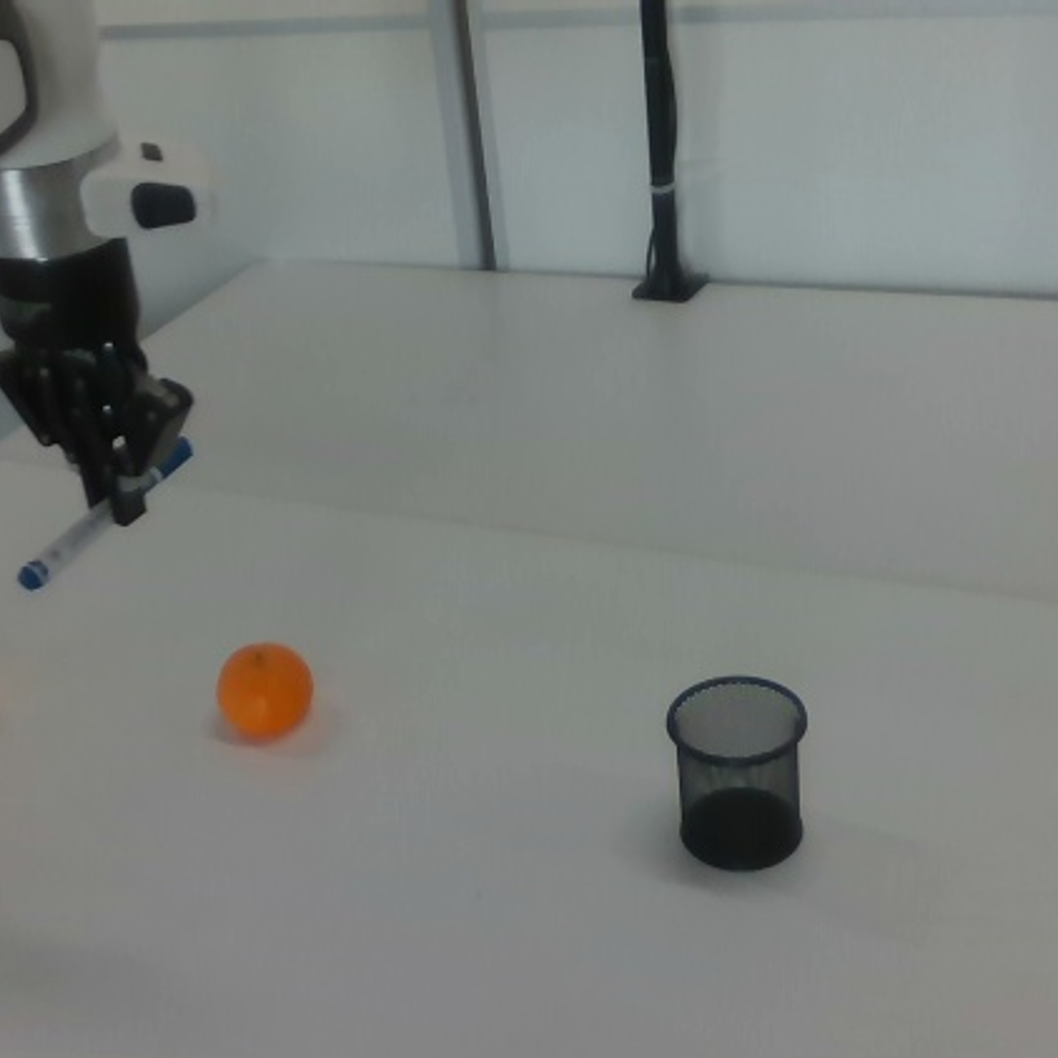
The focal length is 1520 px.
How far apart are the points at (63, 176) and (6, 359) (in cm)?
15.9
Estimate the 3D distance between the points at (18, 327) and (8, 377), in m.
0.079
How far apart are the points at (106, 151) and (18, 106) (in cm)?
7.2
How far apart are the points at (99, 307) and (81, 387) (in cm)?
5.3
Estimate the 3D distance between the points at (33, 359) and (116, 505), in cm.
9.5
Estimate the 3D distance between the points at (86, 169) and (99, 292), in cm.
6.7
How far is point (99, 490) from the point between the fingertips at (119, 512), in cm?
1.9
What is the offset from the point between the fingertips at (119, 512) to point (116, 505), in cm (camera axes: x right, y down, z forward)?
0.3, -0.3, -2.1
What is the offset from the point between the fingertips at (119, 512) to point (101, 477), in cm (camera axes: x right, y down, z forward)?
-0.8, -2.0, -1.1
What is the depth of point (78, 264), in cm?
77.9
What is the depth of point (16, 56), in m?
0.676
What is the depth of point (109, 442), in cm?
85.0
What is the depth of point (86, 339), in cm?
79.7
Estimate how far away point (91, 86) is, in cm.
74.0
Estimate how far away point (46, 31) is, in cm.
70.0
